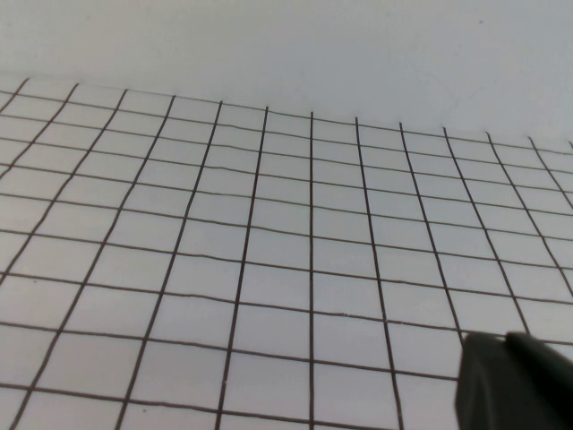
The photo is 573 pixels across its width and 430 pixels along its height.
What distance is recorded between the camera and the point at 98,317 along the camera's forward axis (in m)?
0.332

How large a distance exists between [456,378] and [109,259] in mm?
241

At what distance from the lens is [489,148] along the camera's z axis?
23.41 inches

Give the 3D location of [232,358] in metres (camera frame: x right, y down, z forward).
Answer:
(-0.028, 0.082, 0.323)

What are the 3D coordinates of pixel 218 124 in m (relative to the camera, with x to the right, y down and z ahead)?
(-0.061, -0.098, 0.549)

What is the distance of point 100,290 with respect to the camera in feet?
1.149

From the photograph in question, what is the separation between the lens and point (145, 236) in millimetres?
398

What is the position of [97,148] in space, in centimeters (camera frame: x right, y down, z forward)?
(-16.2, -6.5, 48.1)

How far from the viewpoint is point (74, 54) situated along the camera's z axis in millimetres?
555

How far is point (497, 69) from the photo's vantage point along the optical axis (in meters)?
0.565

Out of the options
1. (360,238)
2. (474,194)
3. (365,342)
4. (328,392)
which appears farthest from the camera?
(474,194)

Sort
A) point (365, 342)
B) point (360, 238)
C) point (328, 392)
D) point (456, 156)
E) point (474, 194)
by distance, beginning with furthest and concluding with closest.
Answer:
1. point (456, 156)
2. point (474, 194)
3. point (360, 238)
4. point (365, 342)
5. point (328, 392)

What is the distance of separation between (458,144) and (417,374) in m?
0.332

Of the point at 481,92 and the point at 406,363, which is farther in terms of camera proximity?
the point at 481,92

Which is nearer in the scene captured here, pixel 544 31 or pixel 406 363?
pixel 406 363

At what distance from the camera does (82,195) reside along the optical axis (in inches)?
16.76

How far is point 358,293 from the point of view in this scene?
1.260 ft

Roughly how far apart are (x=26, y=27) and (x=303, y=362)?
43.8 cm

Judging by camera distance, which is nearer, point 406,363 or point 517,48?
point 406,363

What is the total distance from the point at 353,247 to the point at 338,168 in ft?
0.381

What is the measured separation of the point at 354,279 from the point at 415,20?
0.288 metres

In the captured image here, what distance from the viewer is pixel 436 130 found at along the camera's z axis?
610 mm

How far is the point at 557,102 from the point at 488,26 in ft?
0.410
